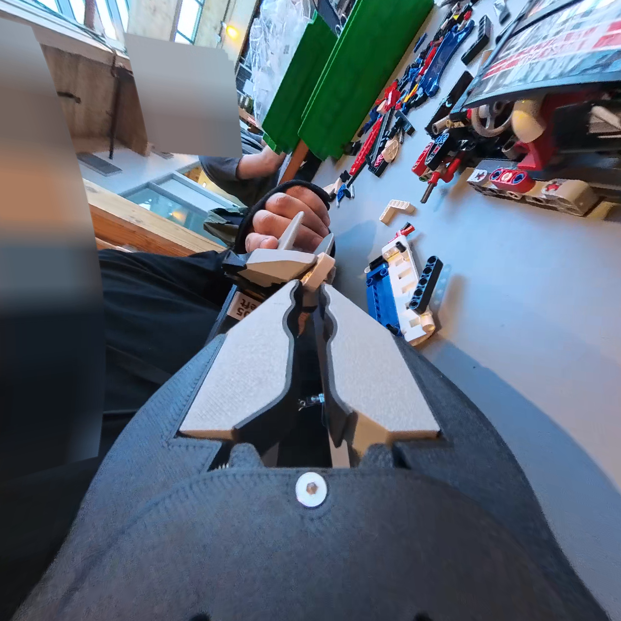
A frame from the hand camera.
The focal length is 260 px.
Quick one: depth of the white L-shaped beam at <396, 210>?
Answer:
266 mm
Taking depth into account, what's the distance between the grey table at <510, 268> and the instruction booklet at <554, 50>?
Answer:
88 mm
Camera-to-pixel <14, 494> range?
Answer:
194 mm
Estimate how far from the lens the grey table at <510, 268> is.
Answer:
137 mm
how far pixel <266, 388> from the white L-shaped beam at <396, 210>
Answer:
250 mm
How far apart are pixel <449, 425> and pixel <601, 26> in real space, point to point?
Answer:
112 mm
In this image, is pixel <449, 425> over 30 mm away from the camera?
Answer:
Yep
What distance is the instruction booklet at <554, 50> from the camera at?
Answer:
78 mm
